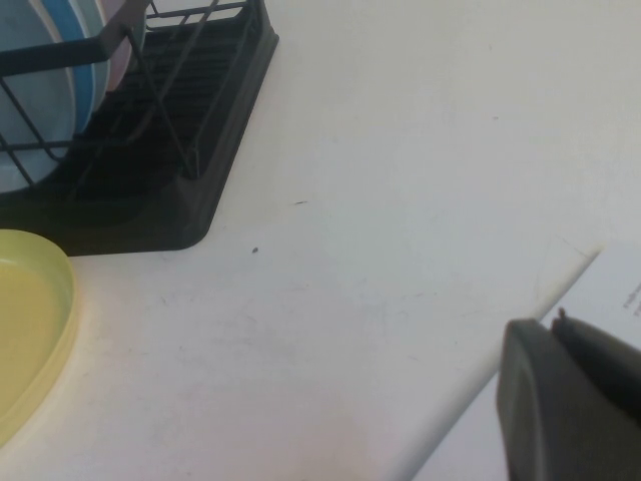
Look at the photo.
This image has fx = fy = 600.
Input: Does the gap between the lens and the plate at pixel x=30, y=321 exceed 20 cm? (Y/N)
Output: Y
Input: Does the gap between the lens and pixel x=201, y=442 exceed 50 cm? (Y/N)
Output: N
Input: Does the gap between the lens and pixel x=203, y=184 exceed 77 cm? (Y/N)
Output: N
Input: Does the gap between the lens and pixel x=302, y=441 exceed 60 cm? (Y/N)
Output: N
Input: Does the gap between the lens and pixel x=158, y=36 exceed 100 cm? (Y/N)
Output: N
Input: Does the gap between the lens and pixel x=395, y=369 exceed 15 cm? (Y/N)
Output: Y
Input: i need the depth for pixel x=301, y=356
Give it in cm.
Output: 29.1 cm
